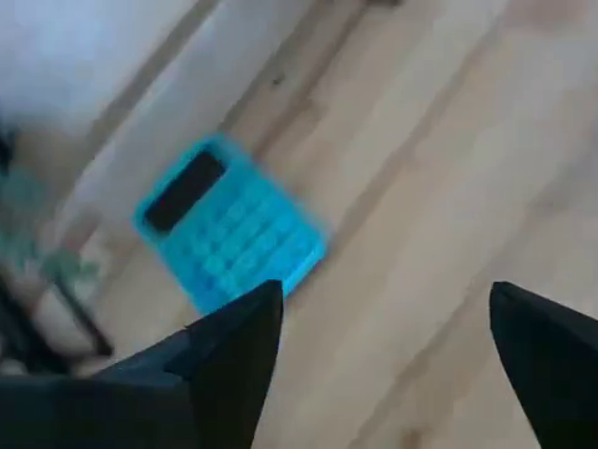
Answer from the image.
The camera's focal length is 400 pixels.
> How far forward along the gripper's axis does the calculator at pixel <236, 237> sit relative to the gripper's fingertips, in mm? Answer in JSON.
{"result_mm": 204}
